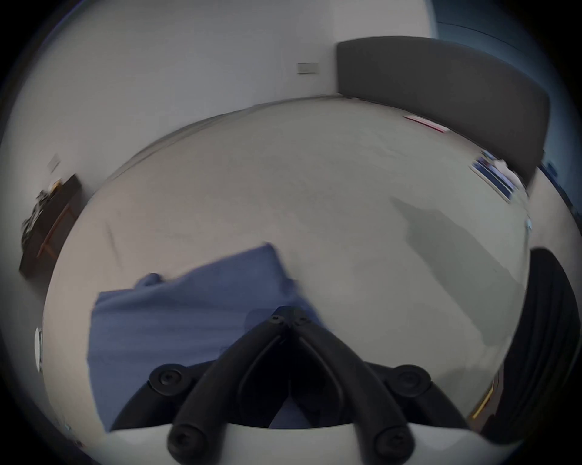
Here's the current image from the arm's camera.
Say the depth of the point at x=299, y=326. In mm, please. 80 millimeters or so.
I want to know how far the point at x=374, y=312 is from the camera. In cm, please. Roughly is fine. Maybe 12 centimeters.
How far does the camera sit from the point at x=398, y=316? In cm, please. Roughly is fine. That's 12 centimeters.
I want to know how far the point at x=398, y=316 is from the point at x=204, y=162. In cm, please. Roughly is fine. Close to 47 centimeters.
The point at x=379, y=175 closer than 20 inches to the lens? Yes.
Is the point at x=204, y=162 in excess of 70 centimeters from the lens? No.
